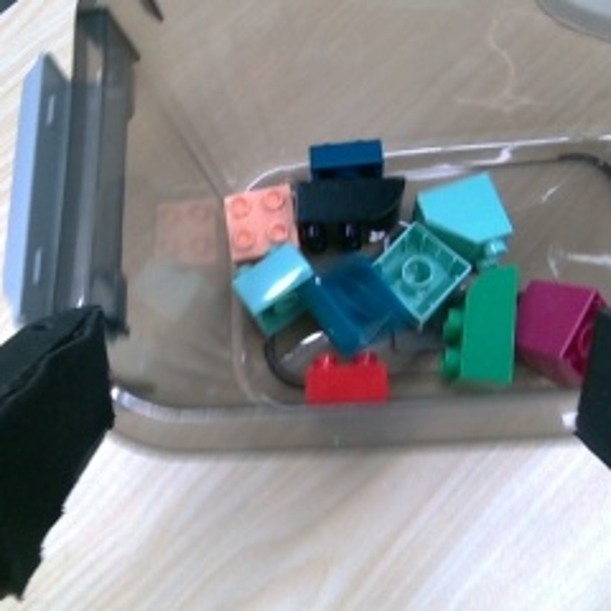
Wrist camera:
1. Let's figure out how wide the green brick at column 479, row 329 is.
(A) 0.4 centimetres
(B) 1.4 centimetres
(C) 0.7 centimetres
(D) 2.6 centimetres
D
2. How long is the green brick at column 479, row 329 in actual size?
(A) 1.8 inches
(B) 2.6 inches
A
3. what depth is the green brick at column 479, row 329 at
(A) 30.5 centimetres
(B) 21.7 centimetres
B
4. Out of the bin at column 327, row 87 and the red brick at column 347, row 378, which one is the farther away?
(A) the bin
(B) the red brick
A
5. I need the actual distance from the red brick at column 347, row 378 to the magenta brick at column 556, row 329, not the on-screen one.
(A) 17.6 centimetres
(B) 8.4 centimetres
B
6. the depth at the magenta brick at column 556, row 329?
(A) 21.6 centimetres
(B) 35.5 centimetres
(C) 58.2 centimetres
A
